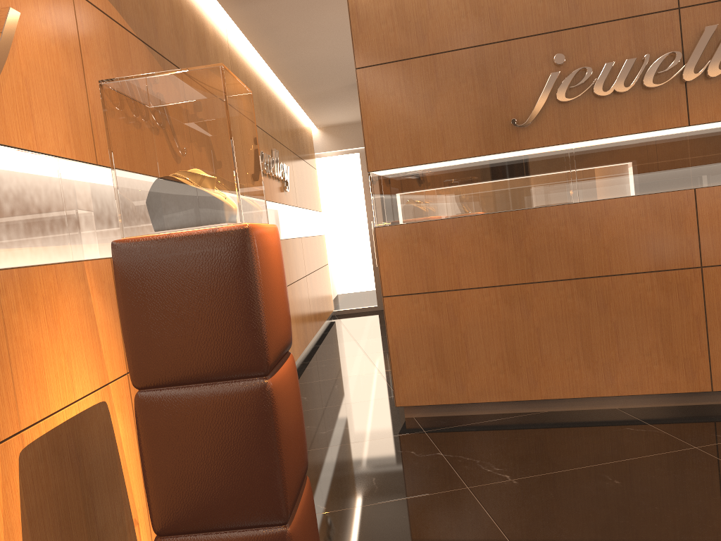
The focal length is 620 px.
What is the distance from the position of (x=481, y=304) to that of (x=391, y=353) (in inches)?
29.9

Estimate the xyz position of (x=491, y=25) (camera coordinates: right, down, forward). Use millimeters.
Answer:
(895, -1668, 4258)

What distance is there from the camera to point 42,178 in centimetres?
227

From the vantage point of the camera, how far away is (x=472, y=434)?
164 inches

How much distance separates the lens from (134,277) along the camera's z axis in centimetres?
196

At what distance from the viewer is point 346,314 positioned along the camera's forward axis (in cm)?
1110

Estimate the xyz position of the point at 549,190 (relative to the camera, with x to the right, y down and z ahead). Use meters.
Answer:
(1.29, -0.55, 4.27)

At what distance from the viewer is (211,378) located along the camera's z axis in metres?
1.98

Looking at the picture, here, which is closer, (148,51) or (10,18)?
(10,18)

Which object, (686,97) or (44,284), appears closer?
(44,284)

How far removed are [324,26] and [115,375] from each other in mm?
4084

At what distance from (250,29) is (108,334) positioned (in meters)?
3.74

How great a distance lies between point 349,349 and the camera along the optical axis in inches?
306

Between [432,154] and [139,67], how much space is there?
2.04 meters

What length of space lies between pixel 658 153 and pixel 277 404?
3.28 meters

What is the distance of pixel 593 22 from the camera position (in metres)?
4.10

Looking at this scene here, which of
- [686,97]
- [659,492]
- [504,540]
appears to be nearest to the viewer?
[504,540]

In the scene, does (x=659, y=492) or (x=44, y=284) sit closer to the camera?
(x=44, y=284)

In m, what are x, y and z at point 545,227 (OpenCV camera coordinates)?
(1.27, -0.29, 4.29)

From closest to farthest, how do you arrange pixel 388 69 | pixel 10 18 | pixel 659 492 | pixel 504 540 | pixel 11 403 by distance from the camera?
pixel 11 403 < pixel 10 18 < pixel 504 540 < pixel 659 492 < pixel 388 69

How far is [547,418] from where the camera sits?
4.31 metres

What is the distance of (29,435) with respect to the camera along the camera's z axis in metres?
2.01

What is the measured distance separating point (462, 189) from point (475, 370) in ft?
4.24
